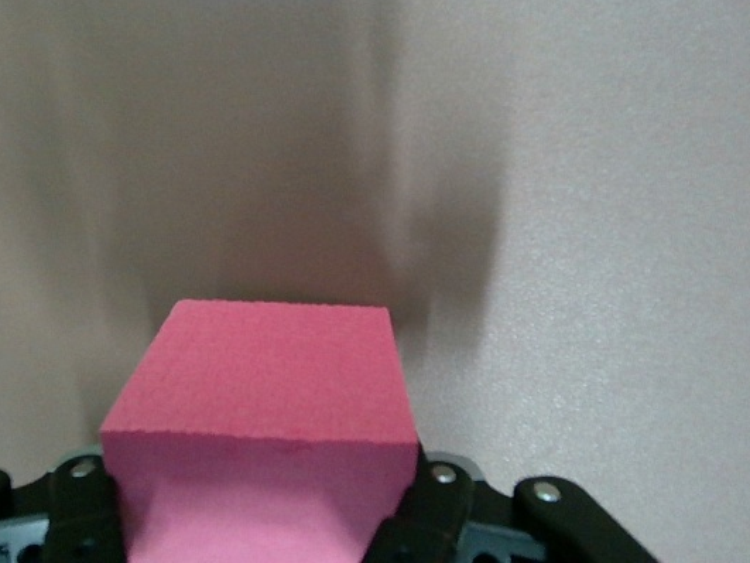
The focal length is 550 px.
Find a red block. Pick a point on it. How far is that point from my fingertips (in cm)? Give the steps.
Where the fingertips would meet: pixel (277, 437), depth ≈ 16.4 cm
Red block: pixel (259, 436), depth ≈ 10.3 cm
Ahead = object depth - fingertip depth = 10.3 - 16.4 = -6.1 cm
Right of the fingertips ≈ 0.0 cm
Down from the fingertips ≈ -2.3 cm
Straight-line distance = √(ahead² + right² + down²) = √((-6.1)² + 0.0² + (-2.3)²) = 6.5 cm
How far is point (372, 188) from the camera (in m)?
0.146
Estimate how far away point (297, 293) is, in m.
0.157
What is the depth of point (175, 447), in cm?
10.5
